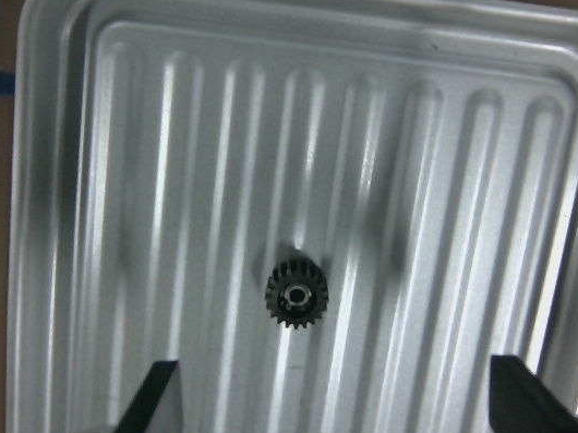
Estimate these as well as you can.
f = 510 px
(1) Does the ray from the fingers go within 4 cm of the small black toothed bearing gear? True or false?
Solution: true
(2) Does the ray from the fingers go within 4 cm of the metal tray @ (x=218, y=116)? True or false?
Solution: false
(3) Looking down the gripper's axis, how far ahead of the tips is the small black toothed bearing gear? (in centimetres)
Solution: 1.4
(4) Measured only along the gripper's pointing direction, how far away from the fingertips is the metal tray? (in centimetres)
Solution: 2.0
